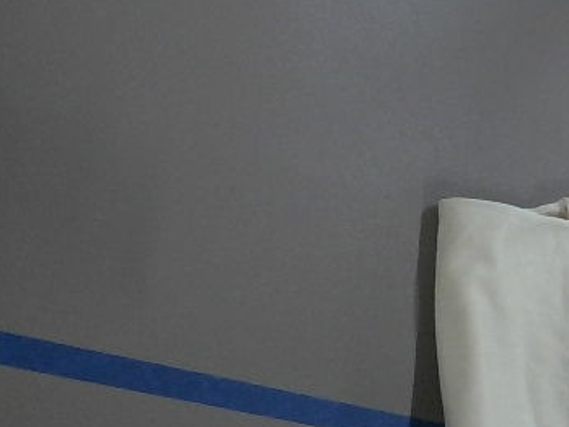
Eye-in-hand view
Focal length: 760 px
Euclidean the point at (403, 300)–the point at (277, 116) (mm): 89
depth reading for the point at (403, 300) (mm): 302
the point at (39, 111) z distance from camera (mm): 265
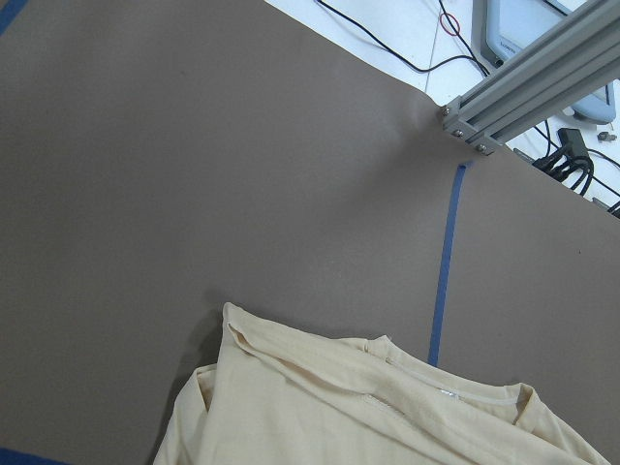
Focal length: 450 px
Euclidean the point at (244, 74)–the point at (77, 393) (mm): 272
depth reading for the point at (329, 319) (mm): 350
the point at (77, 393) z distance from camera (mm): 263
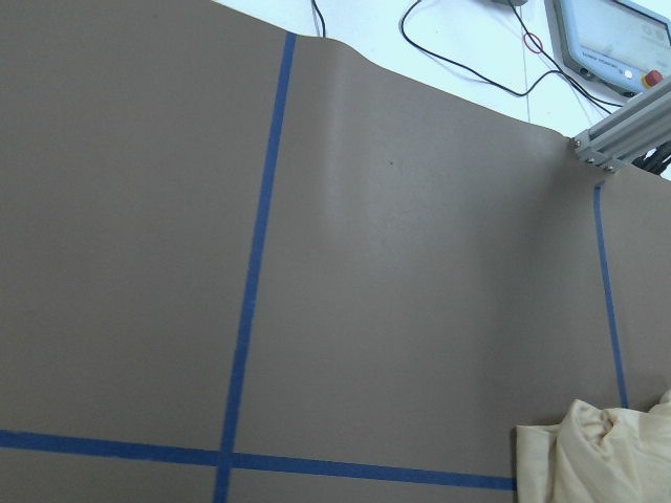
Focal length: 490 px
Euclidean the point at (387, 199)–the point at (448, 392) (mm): 185
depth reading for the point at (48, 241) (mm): 343
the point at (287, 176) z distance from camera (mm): 435
